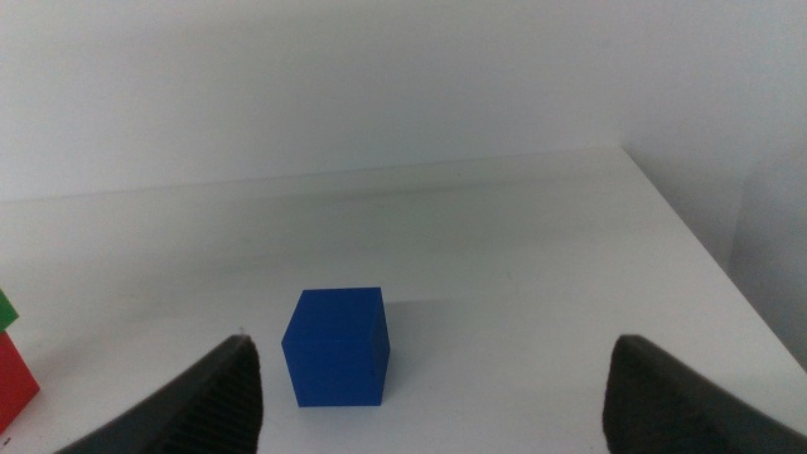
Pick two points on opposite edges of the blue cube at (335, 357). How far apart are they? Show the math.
Physical size ≈ 6.7 cm
Edge pixels: (334, 289), (336, 405)
Size in the image = √((336 - 334)² + (405 - 289)²) = 116 px
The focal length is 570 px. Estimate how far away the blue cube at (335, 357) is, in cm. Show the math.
Depth = focal length × physical size / size in the image = 570 × 6.7 / 116 = 32.9 cm
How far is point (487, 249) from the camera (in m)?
0.472
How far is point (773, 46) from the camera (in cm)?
56.9
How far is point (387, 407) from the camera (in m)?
0.331
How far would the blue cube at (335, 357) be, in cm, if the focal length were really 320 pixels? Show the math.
Depth = focal length × physical size / size in the image = 320 × 6.7 / 116 = 18.5 cm
